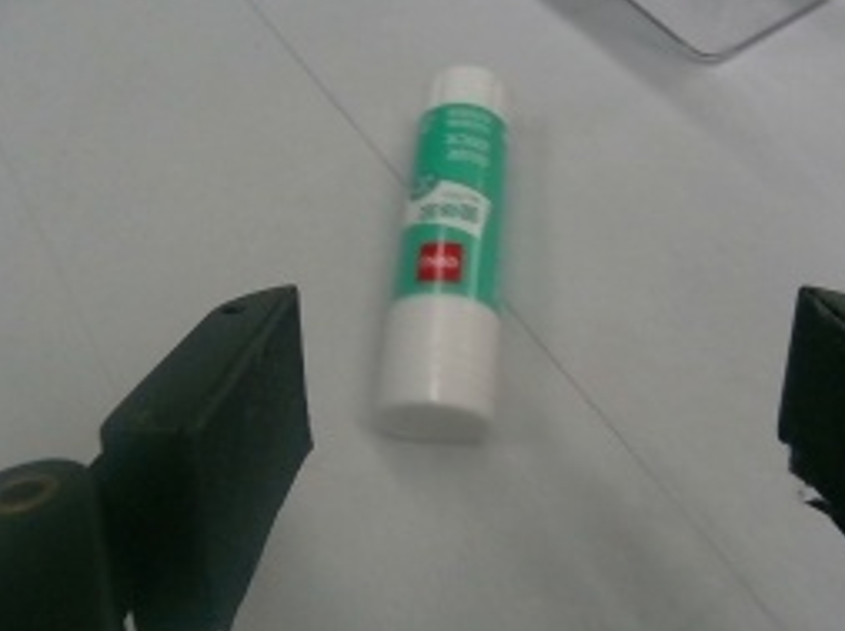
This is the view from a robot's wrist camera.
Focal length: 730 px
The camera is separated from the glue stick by 155 millimeters.
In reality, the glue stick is 21 millimeters wide.
